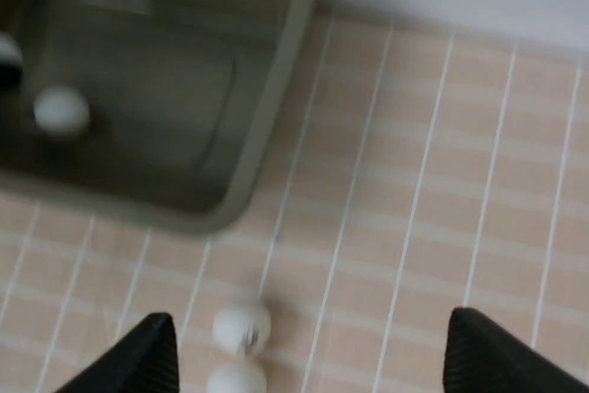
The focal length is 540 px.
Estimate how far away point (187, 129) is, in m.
0.455
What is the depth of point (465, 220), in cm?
40.9
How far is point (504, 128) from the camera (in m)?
0.426
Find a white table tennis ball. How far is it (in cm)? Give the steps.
Position in the image: (235, 387)
Opposite edges: (206, 387), (266, 387)
Span in the image = 266 - 206 = 60 px
Real span ≈ 4.3 cm
Distance = focal length * real span / span in the image = 540 * 4.3 / 60 = 38.7 cm
